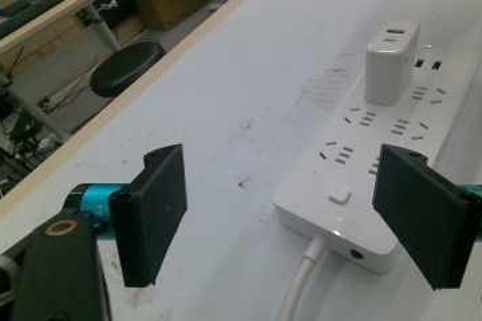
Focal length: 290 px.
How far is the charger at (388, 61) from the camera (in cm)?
22.1
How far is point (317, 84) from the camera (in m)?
0.328
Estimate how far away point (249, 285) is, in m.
0.204
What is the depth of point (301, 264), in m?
0.189
